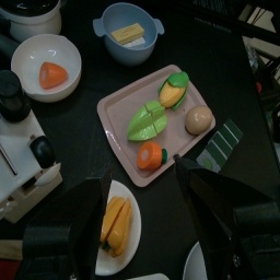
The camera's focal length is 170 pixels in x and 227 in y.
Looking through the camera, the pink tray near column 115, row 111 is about fifteen inches away.
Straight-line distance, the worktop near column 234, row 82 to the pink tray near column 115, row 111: fourteen inches.
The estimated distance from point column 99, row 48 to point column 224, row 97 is fourteen inches.
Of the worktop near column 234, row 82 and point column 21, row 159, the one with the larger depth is the worktop near column 234, row 82.
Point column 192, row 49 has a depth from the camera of twenty inches.
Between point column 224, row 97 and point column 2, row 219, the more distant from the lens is point column 224, row 97.
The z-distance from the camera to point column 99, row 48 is seventeen inches.
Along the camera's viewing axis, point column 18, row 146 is eight inches out.
